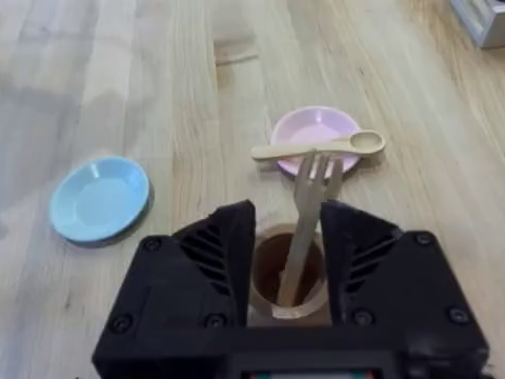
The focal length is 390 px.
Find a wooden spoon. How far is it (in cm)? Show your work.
Pixel: (363, 143)
Edge pixels: (251, 148), (384, 142)
Apparent size = sqrt((384 - 251)^2 + (148 - 142)^2) = 133 px
Physical size ≈ 10.8 cm
Distance = focal length * physical size / apparent size = 390 * 10.8 / 133 = 31.7 cm
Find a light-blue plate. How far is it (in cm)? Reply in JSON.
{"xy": [102, 194], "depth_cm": 32.0}
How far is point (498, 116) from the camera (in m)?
0.345
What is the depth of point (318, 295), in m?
0.217
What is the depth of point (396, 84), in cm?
37.4
